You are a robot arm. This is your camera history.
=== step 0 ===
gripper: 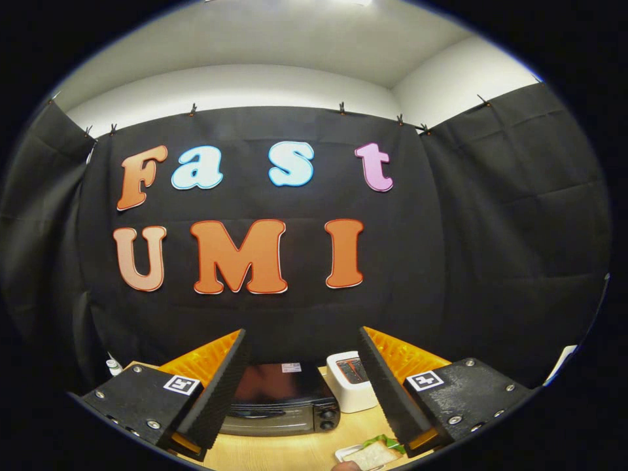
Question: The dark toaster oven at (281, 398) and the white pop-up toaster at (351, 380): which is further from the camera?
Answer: The white pop-up toaster

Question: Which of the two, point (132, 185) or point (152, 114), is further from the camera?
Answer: Point (152, 114)

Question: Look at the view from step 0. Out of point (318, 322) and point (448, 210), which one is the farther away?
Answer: Point (448, 210)

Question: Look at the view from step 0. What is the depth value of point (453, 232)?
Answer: 88.1 cm

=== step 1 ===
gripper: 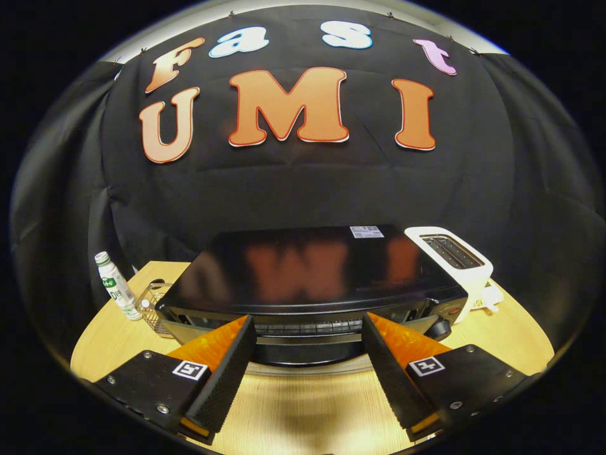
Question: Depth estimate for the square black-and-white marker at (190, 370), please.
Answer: 5.8 cm

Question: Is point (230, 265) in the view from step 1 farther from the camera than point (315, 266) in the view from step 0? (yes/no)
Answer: No

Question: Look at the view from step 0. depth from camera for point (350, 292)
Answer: 79.7 cm

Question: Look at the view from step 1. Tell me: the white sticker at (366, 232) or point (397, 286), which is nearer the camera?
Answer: Point (397, 286)

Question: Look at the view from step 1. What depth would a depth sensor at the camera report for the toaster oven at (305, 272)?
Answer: 21.0 cm

